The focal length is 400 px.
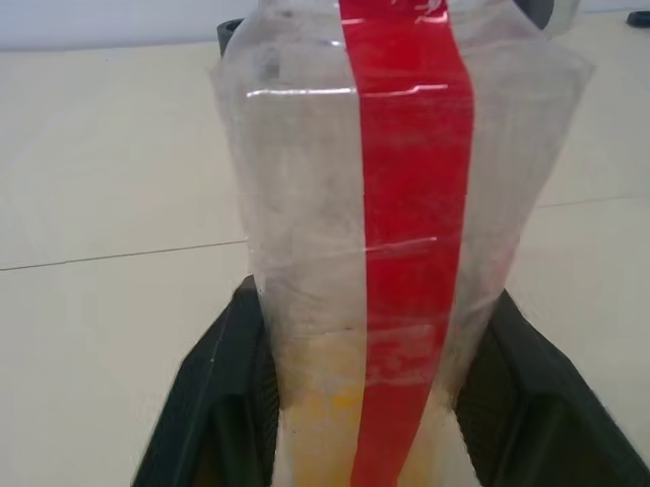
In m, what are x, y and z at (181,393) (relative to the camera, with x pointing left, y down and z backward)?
(0.022, 0.022, -0.061)

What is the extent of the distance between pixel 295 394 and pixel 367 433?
0.015 metres

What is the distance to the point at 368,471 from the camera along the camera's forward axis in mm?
78

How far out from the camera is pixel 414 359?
6.4cm

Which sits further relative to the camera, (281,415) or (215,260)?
(215,260)

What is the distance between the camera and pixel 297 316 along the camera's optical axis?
0.214ft

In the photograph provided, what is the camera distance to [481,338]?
2.60 inches

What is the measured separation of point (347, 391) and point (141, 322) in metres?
0.147

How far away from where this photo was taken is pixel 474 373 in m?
0.067

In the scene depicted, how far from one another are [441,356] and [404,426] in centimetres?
1.6

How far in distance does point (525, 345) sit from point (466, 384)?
13 mm

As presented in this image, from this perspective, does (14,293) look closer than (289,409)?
No

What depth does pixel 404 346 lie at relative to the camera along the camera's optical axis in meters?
0.063

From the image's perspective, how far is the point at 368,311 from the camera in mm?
61

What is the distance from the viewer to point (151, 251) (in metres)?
0.220

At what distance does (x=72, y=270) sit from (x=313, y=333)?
19.9cm

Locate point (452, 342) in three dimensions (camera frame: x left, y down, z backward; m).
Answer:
(-0.020, 0.015, -0.065)

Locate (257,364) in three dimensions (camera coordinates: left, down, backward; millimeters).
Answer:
(11, 18, -62)

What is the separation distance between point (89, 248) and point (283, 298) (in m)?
0.204

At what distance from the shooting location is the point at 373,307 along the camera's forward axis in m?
0.061
